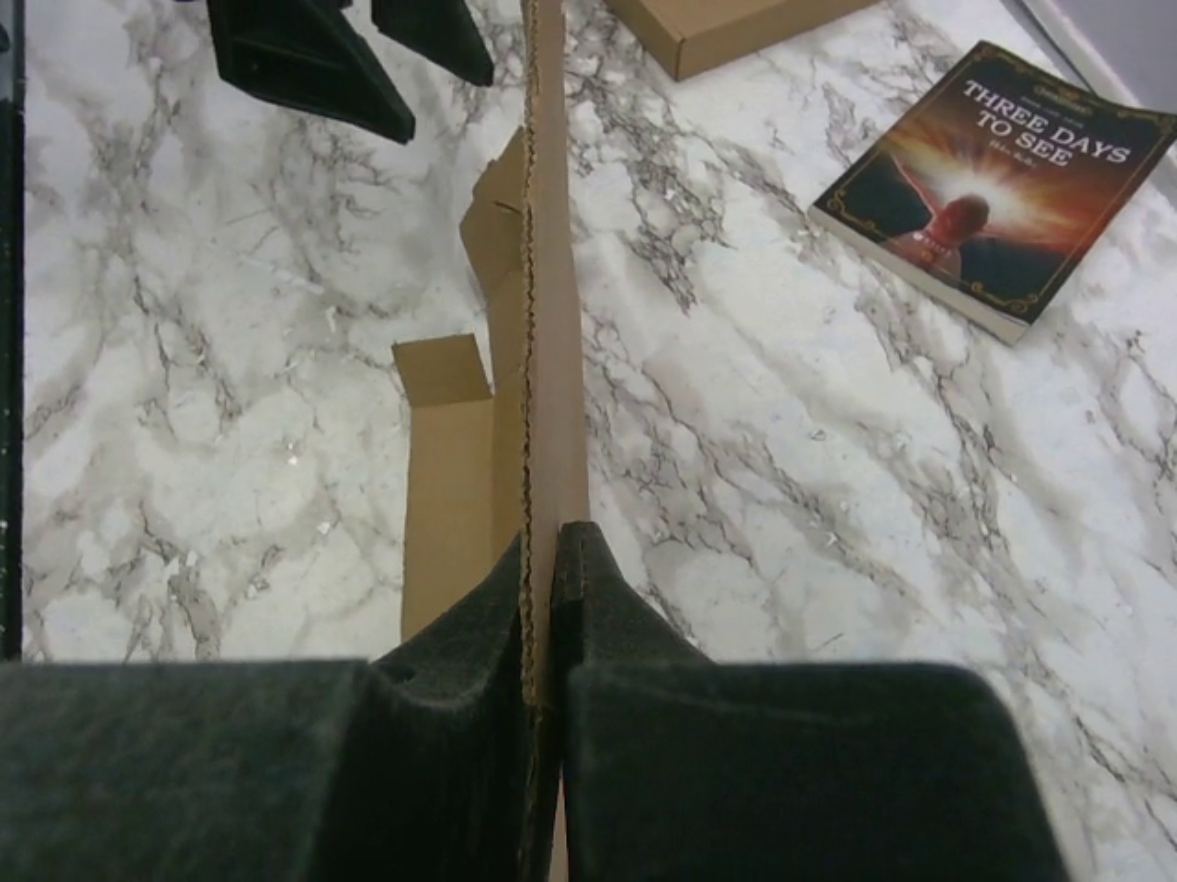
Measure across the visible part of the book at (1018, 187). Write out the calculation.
Real size ≈ 14.6 cm
Endpoints: (914, 107), (1092, 244)
Apparent size = √((1092 − 914)² + (244 − 107)²) = 225 px
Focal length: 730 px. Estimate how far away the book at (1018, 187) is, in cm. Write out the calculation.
Distance from the camera = focal length × real size ÷ apparent size = 730 × 14.6 ÷ 225 = 47.4 cm
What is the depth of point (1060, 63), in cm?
51.8
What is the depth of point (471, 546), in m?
0.36
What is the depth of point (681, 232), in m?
0.45
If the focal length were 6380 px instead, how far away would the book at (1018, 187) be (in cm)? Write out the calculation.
Distance from the camera = focal length × real size ÷ apparent size = 6380 × 14.6 ÷ 225 = 414.0 cm
